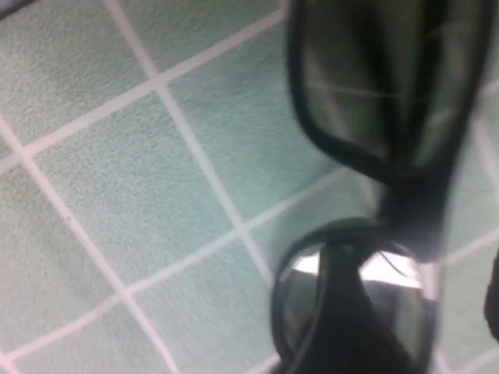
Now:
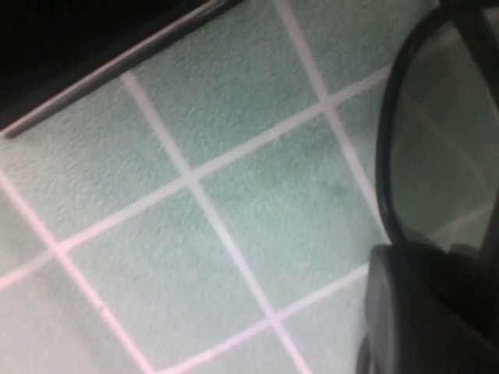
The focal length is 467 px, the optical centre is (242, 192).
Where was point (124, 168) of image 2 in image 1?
[91, 69]
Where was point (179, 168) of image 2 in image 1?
[147, 71]
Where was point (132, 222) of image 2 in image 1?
[100, 126]
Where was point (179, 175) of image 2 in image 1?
[147, 78]
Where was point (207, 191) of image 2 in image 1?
[175, 96]
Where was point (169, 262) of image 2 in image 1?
[138, 169]
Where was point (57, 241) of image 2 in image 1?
[23, 144]
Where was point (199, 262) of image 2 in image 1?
[168, 171]
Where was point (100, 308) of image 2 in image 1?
[67, 218]
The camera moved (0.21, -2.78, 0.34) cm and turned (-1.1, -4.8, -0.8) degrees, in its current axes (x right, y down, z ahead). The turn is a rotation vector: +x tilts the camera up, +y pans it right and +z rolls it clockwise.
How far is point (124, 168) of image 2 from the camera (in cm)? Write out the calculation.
Match in image 1: (91, 69)
Lens distortion: small
Corrected for the turn = (91, 69) rotated by (1.1, 4.8, 0.8) degrees = (134, 61)
Shift in y = 61 - 168 = -107 px
Pixels from centre = 61 - 192 = -131 px
Depth = (focal length × move down - pixels from centre × move ahead) / shift = (467 × (-2.78) - (-131) × 0.34) / (-107) = (-1298.26 - (-44.54)) / (-107) = -1253.72 / (-107) = 11.7 cm
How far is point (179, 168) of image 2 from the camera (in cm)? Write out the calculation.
Match in image 1: (147, 71)
Lens distortion: small
Corrected for the turn = (147, 71) rotated by (1.1, 4.8, 0.8) degrees = (189, 62)
Shift in y = 62 - 168 = -106 px
Pixels from centre = 62 - 192 = -130 px
Depth = (focal length × move down - pixels from centre × move ahead) / shift = (467 × (-2.78) - (-130) × 0.34) / (-106) = (-1298.26 - (-44.2)) / (-106) = -1254.06 / (-106) = 11.8 cm
